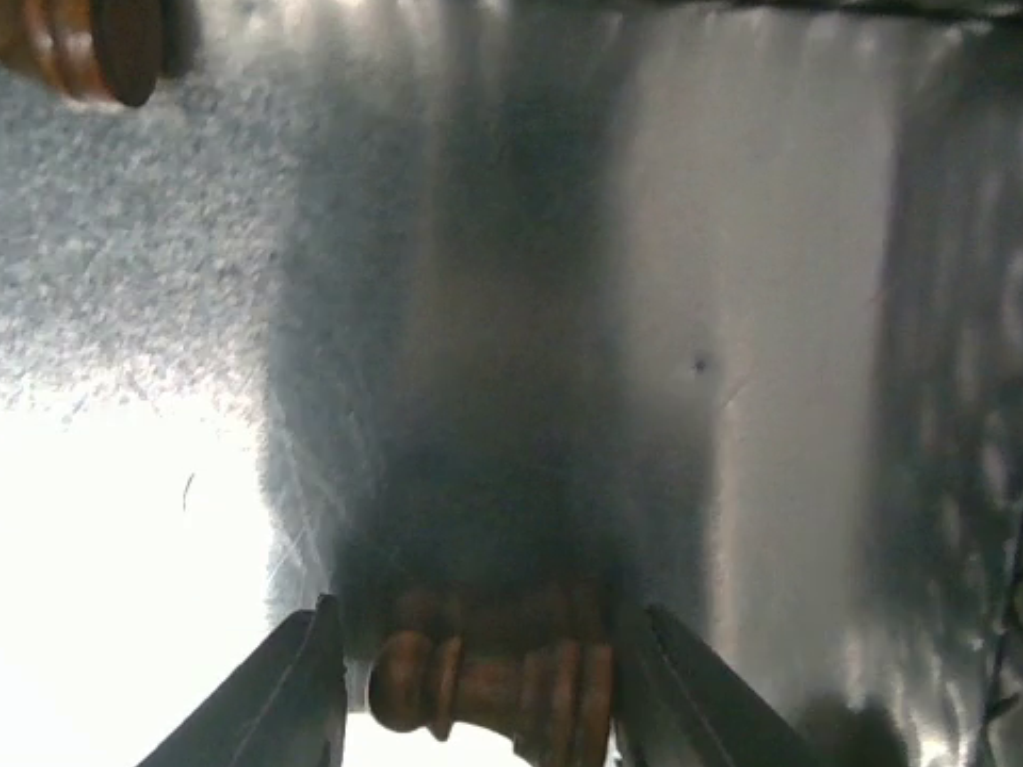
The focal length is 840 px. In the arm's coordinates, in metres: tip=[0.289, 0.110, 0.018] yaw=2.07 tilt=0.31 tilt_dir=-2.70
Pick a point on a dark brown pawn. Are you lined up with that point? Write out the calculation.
Dark brown pawn: at (546, 697)
Where the gripper would land: (480, 650)
Error right in the picture ~ 0.008 m
Error up in the picture ~ -0.003 m
Picture right, in the arm's axes = (cos(yaw), sin(yaw)) = (cos(2.07), sin(2.07)) = (-0.479, 0.878)
Picture up, in the arm's axes = (-sin(yaw), cos(yaw)) = (-0.878, -0.479)
Move = error right * picture right + error up * picture up = 0.008 * (-0.479, 0.878) + (-0.003) * (-0.878, -0.479) = (-0.001, 0.008) m
Target = tip + move = (0.289, 0.110) + (-0.001, 0.008) = (0.288, 0.118) m
Distance to move = sqrt((-0.001)**2 + 0.008**2) = 0.008 m
Lined up (within 0.02 m)? 0.008 < 0.02, so yes
